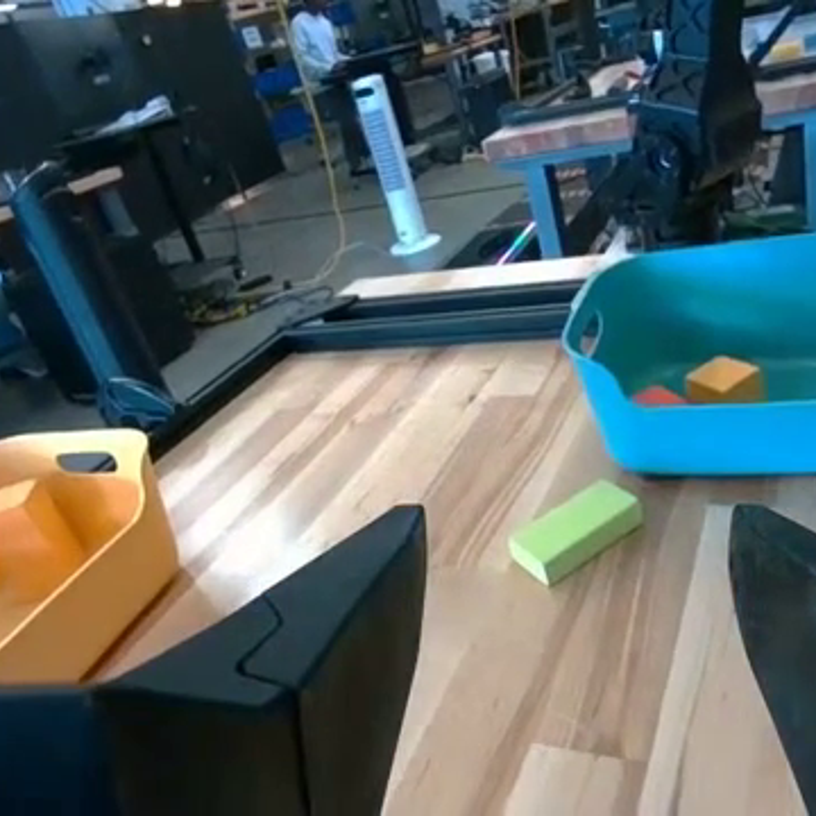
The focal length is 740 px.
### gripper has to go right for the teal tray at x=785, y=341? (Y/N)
Y.

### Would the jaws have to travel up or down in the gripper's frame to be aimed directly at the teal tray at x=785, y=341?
It's down in the gripper's frame.

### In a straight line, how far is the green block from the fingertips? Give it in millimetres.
I'd put it at 243 mm.

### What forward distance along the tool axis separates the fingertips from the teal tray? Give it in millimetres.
Around 346 mm to go.

